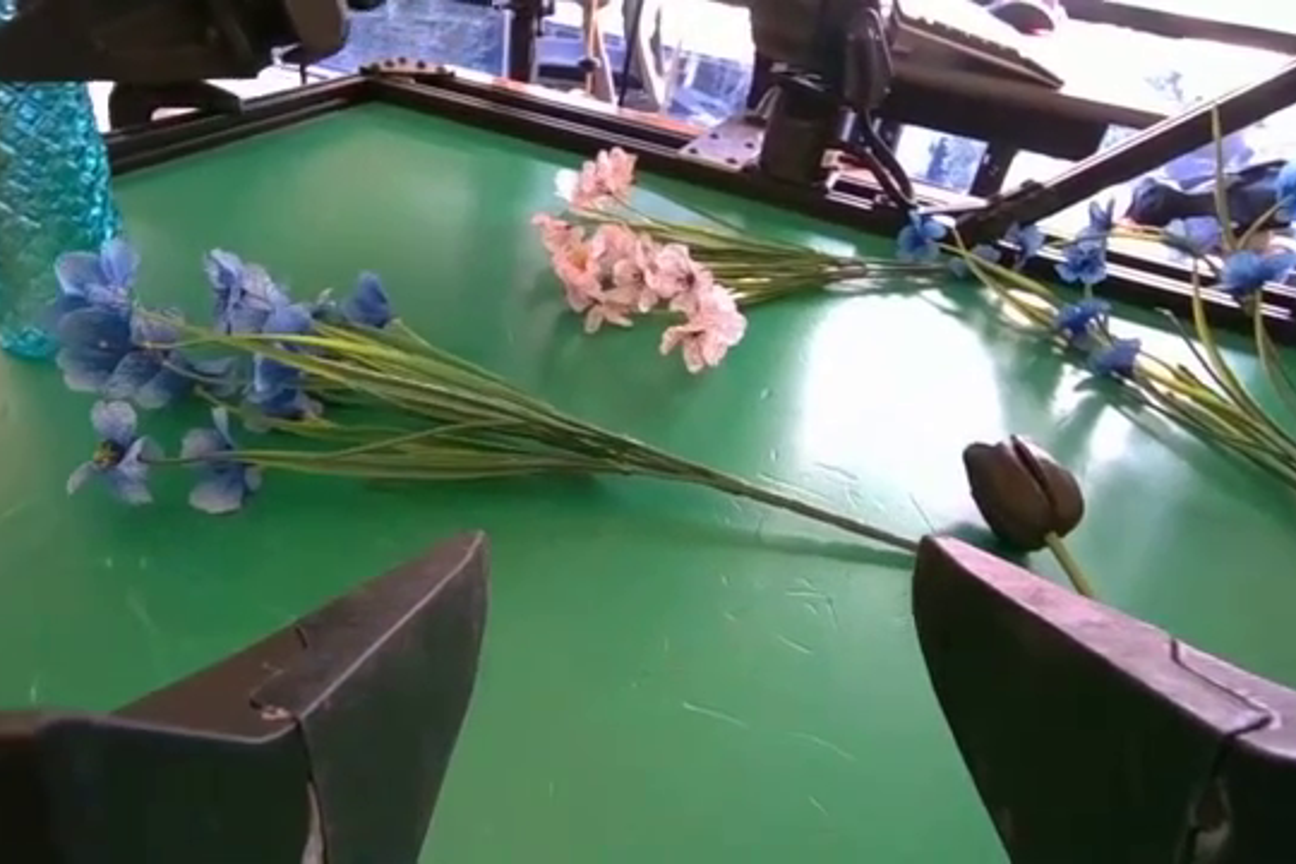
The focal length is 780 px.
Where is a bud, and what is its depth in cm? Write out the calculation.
Position in the image: (1026, 490)
Edges: (999, 443), (1048, 534)
Span in the image = sqrt((1048 - 999)**2 + (534 - 443)**2) = 103 px
True span ~ 3.8 cm
Distance = focal length * true span / span in the image = 780 * 3.8 / 103 = 28.8 cm
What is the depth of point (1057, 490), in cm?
28.7
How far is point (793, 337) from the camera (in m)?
0.415
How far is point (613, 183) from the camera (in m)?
0.452
